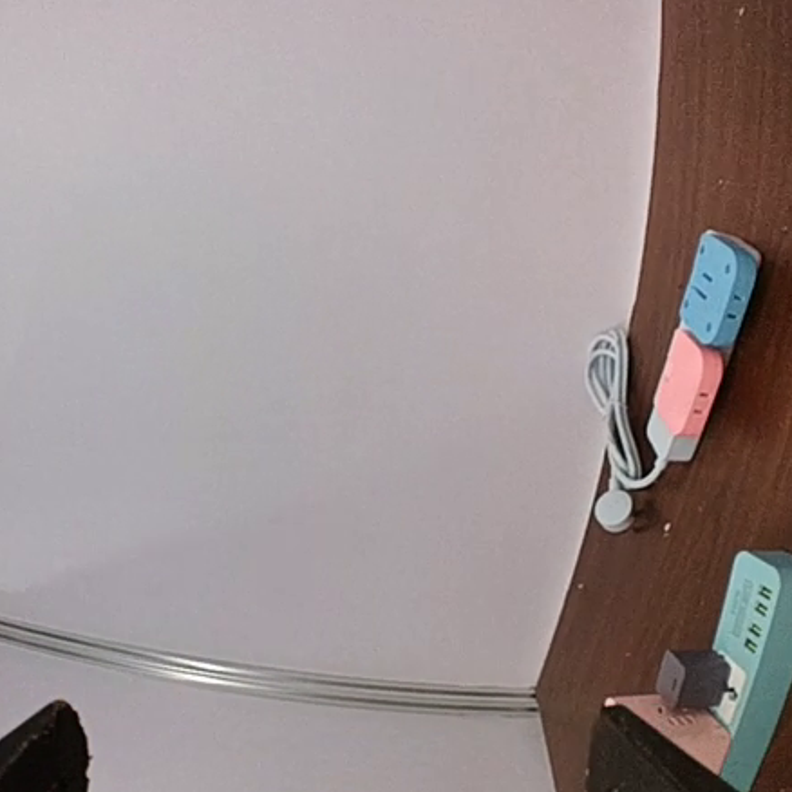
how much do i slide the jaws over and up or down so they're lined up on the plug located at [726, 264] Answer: right 9.3 inches, then up 2.1 inches
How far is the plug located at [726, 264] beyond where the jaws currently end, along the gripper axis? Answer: ~10.3 inches
